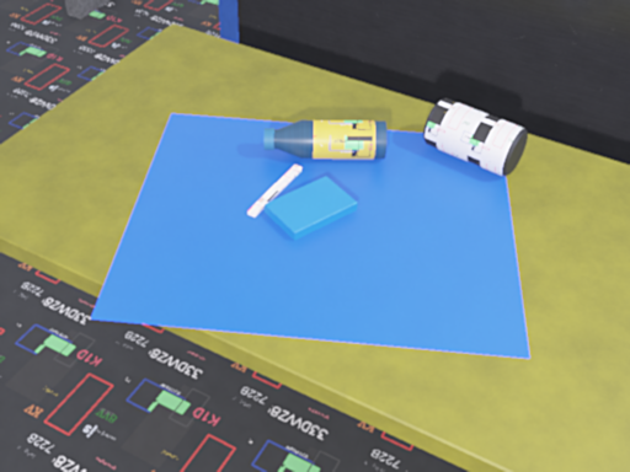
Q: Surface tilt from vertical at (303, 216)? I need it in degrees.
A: roughly 90°
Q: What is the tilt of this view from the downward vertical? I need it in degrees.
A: roughly 47°
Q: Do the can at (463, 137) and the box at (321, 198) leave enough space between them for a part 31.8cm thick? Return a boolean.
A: false
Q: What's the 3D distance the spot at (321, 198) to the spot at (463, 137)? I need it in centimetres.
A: roughly 20.5cm
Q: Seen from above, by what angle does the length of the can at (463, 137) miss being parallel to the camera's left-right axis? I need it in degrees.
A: roughly 35°
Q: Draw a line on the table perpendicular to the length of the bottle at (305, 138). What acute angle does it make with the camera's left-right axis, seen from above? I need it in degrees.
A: roughly 87°
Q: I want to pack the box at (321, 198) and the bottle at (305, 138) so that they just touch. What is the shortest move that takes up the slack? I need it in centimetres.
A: roughly 3.7cm
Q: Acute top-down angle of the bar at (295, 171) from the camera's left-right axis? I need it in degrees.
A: roughly 59°
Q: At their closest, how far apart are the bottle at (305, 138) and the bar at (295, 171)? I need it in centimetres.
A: roughly 1.1cm
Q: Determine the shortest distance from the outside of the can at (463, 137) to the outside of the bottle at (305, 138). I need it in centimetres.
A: roughly 5.2cm
